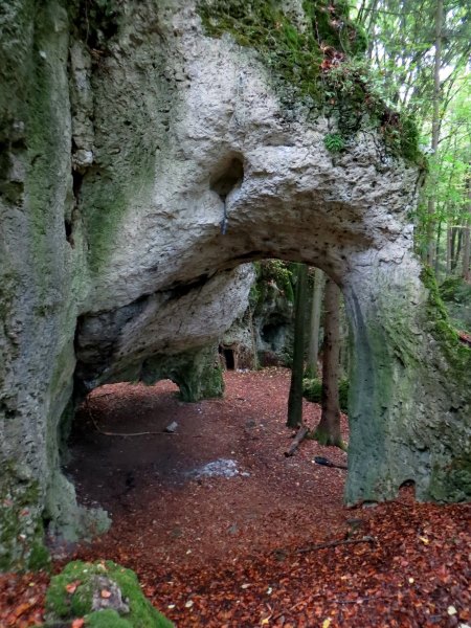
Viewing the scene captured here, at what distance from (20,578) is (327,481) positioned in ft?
18.9

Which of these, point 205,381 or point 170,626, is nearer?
point 170,626

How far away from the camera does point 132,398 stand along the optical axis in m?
12.7

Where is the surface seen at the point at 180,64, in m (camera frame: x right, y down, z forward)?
(-0.70, -3.20, 5.44)

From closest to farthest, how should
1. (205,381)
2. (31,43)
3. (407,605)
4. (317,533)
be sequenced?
1. (407,605)
2. (31,43)
3. (317,533)
4. (205,381)

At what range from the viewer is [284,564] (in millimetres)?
4582

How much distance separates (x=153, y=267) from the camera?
619 cm

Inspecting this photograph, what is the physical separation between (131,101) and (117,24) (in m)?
0.86

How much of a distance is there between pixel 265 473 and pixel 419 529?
184 inches

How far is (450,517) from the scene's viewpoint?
4.37 meters

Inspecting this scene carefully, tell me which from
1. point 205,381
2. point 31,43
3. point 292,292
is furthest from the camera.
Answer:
point 292,292

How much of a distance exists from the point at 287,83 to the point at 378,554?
5477mm

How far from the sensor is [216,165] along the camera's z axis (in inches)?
231

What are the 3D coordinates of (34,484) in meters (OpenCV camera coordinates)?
(-2.12, 1.79, 4.47)

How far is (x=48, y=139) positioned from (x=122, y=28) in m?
2.00

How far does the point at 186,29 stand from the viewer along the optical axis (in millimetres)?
5344

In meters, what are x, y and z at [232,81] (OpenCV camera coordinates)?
(-0.03, -2.97, 5.42)

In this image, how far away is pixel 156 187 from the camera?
5.76m

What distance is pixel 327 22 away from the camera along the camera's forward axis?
20.1 feet

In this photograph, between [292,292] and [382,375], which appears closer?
[382,375]

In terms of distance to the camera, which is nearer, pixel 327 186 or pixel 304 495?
pixel 327 186

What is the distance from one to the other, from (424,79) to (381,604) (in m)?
14.7

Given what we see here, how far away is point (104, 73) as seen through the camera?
5477 mm
